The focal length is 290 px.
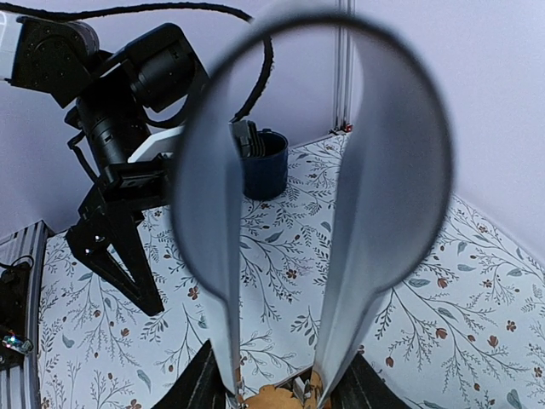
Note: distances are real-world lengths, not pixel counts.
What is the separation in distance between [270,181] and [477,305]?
350mm

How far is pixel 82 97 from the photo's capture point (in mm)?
206

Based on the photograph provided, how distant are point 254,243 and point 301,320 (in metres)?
0.137

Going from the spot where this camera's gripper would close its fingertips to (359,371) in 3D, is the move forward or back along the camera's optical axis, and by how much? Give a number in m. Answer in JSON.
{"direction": "back", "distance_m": 0.025}

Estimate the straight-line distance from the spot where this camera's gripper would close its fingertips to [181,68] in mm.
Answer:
224

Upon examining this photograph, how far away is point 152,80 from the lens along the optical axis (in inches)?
8.48

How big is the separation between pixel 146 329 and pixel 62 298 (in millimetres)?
160

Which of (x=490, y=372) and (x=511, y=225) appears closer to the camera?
(x=490, y=372)

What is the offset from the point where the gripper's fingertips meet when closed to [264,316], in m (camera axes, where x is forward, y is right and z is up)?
(0.225, -0.012, -0.079)

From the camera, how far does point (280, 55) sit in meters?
0.534

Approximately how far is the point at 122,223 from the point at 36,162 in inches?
17.43

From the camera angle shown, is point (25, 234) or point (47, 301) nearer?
point (47, 301)

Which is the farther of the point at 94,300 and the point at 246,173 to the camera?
the point at 246,173

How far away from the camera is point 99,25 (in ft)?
1.141

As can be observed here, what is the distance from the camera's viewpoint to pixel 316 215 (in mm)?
443

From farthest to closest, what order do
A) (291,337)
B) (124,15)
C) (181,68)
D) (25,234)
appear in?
1. (25,234)
2. (124,15)
3. (291,337)
4. (181,68)

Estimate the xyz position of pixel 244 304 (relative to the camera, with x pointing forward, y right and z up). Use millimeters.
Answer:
(332, -34, -122)

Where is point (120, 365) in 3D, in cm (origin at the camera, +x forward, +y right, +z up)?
(26.7, -17.7, -18.8)

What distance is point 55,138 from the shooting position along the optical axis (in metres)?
0.419

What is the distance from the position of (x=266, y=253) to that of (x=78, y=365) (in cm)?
29.3

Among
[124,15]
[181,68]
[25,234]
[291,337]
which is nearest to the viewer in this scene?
[181,68]

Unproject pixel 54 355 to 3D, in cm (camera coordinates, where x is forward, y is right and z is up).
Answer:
(26.5, -28.3, -19.7)

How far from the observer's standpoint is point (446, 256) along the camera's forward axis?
357mm

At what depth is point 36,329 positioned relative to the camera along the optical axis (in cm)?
29.0

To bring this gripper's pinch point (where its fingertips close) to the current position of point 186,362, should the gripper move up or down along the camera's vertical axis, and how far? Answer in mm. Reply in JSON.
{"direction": "down", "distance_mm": 122}

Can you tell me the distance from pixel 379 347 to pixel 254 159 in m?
0.299

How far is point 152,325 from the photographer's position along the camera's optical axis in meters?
0.310
